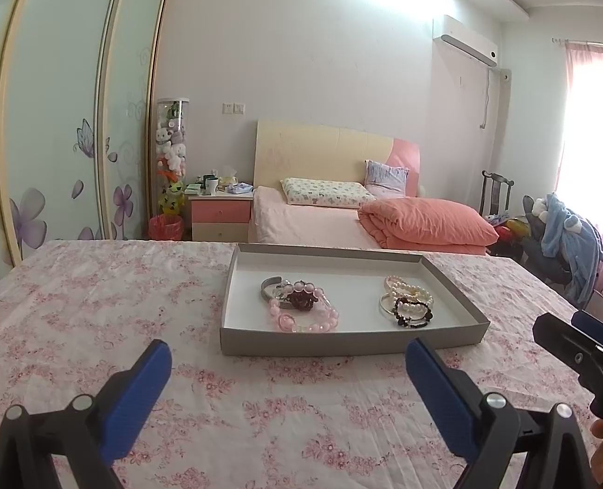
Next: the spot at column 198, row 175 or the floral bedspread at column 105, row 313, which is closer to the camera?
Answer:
The floral bedspread at column 105, row 313
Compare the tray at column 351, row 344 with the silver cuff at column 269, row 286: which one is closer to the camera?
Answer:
The tray
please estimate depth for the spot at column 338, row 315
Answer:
0.341 m
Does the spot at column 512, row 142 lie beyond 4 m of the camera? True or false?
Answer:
False
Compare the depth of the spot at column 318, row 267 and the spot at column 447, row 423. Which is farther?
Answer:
The spot at column 318, row 267
